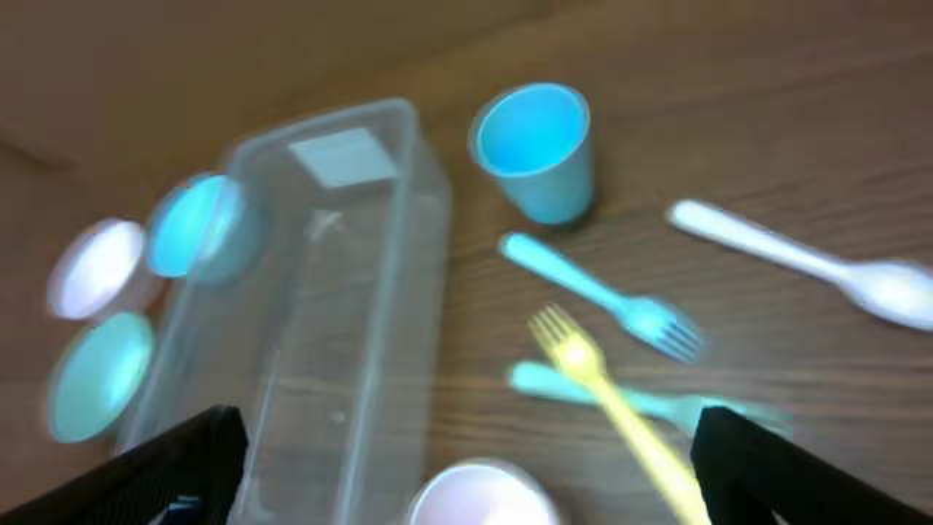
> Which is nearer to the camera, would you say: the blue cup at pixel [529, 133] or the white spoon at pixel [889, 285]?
white spoon
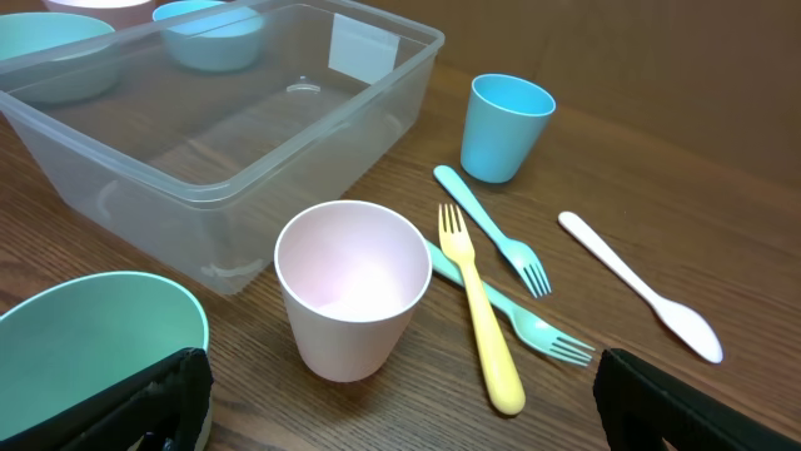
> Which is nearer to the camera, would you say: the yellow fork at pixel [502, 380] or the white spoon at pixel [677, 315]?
yellow fork
